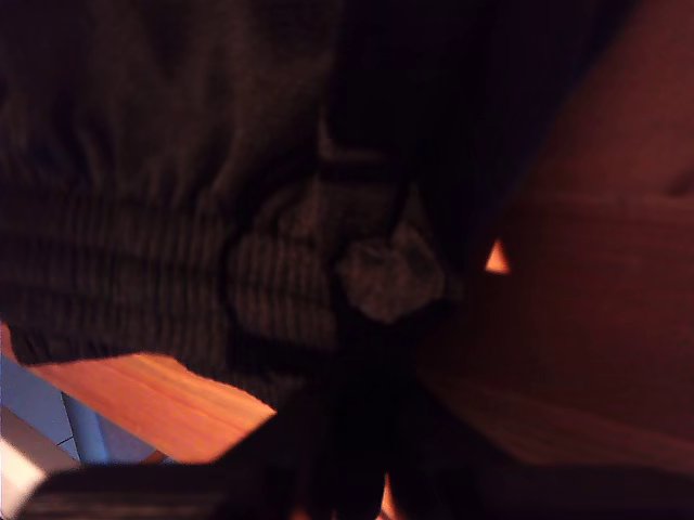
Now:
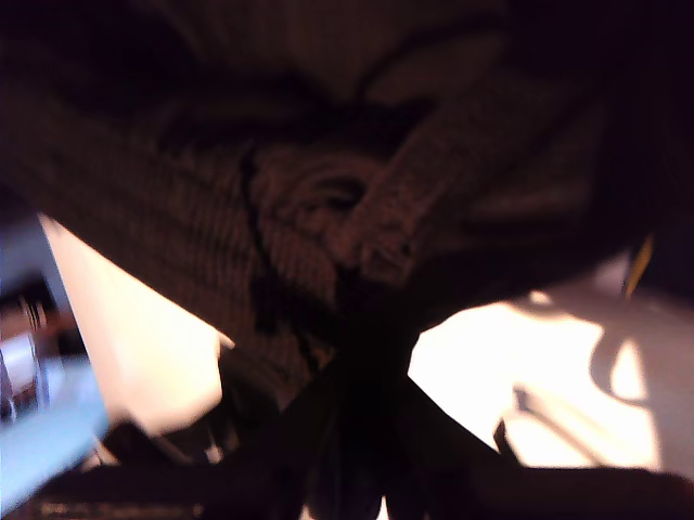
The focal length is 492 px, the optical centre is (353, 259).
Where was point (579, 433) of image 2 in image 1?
out of view
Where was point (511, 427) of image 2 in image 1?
out of view
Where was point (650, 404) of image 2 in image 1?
out of view
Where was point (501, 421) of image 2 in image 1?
out of view
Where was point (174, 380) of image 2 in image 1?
out of view
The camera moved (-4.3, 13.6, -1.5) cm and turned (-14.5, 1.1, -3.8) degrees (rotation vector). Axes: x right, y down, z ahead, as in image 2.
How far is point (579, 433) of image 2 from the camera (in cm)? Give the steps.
Same point in image 1: out of view, so can't triangulate
Depth ≈ 23.9 cm
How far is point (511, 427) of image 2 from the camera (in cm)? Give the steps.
Same point in image 1: out of view, so can't triangulate
Depth ≈ 26.4 cm
